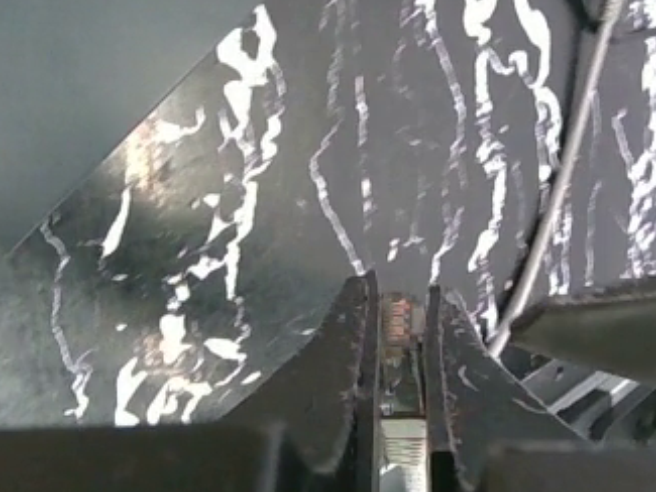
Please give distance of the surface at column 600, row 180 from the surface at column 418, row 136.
15.9 cm.
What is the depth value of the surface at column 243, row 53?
24.7 cm.
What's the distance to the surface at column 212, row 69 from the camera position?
24.1 cm.
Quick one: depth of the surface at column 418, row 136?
31.0 cm.
